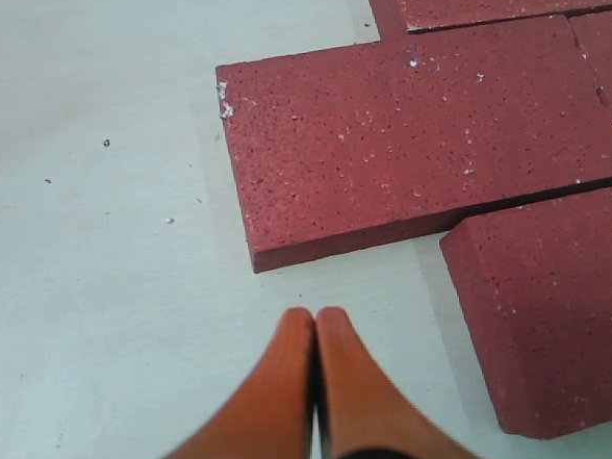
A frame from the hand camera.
(1) Locate any red bricks and estimate the distance from the camera (centimeters).
Solution: (414, 131), 30.1 centimeters
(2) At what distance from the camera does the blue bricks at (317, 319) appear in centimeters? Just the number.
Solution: no blue bricks in this image
